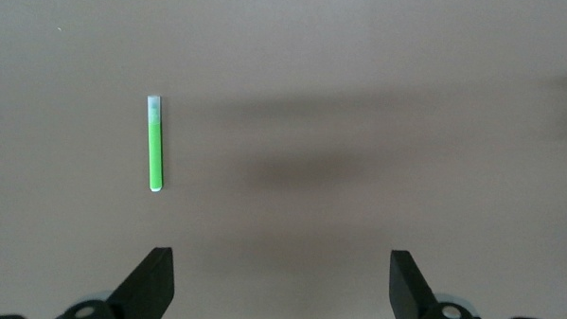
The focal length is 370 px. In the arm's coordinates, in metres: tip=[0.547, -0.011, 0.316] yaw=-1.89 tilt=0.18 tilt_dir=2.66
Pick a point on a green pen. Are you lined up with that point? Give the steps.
Green pen: pixel (154, 105)
Where the gripper would land: (304, 99)
Offset right in the image ≈ -0.201 m
Offset up in the image ≈ -0.003 m
Image right, in the arm's axes = (cos(yaw), sin(yaw)) = (cos(-1.89), sin(-1.89)) = (-0.314, -0.949)
Image up, in the arm's axes = (-sin(yaw), cos(yaw)) = (0.949, -0.314)
Move = offset right × image right + offset up × image up = -0.201 × (-0.314, -0.949) + (-0.003) × (0.949, -0.314) = (0.060, 0.192) m
Target = tip + move = (0.547, -0.011) + (0.060, 0.192) = (0.607, 0.181) m
Length of the move = √(0.060² + 0.192²) = 0.201 m
Lined up (within 0.02 m)? 0.201 ≥ 0.02, so no
